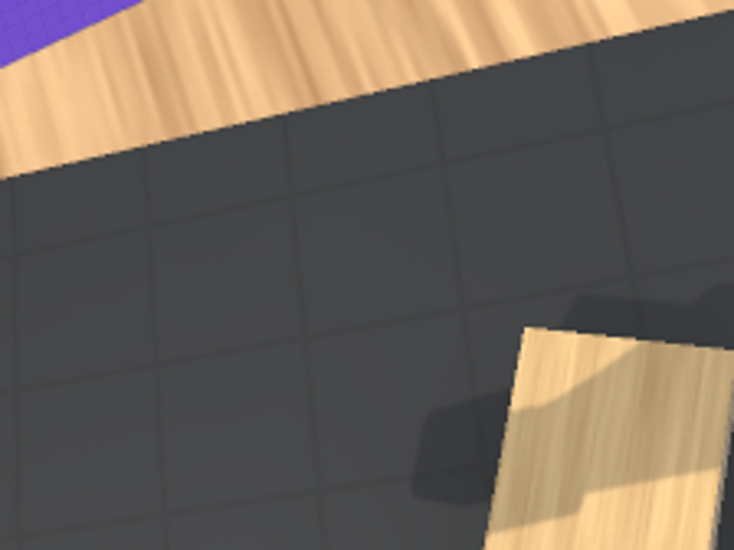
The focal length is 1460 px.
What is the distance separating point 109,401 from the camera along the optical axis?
0.253 meters

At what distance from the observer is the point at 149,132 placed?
0.273 metres

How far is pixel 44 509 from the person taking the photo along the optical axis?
24.8 centimetres

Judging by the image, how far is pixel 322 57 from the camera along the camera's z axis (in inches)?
10.64

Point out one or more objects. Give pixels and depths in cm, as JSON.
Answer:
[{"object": "block", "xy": [604, 535], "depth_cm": 20.8}]
